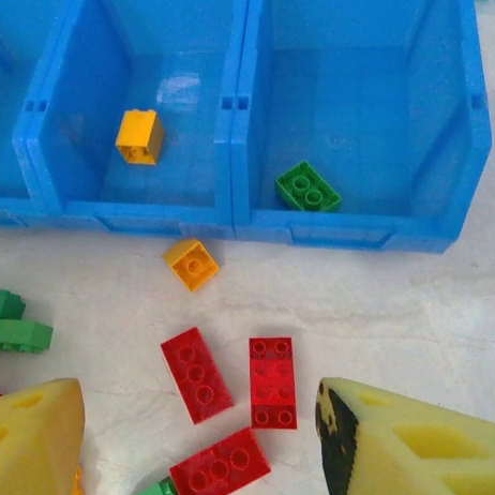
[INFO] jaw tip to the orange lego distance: 326 millimetres.
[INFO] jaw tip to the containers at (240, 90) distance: 241 millimetres.
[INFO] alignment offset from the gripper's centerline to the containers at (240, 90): Right 30 millimetres; up 38 millimetres.
